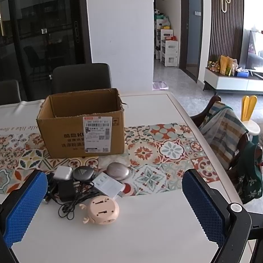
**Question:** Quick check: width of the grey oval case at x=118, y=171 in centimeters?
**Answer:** 6.4 cm

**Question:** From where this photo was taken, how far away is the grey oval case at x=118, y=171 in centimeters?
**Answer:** 43.7 cm

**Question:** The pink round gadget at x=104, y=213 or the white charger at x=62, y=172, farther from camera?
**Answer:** The white charger

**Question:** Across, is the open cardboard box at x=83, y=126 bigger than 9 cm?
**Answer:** Yes

